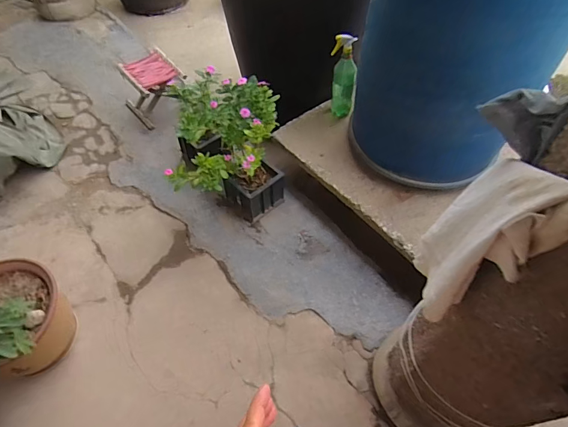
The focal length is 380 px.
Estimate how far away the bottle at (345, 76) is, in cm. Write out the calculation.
Opposite edges: (344, 34), (343, 117)
Physical size ≈ 32.2 cm
Apparent size = √((344 − 343)² + (117 − 34)²) = 83 px
Depth = focal length × physical size ÷ apparent size = 380 × 32.2 ÷ 83 = 147.4 cm
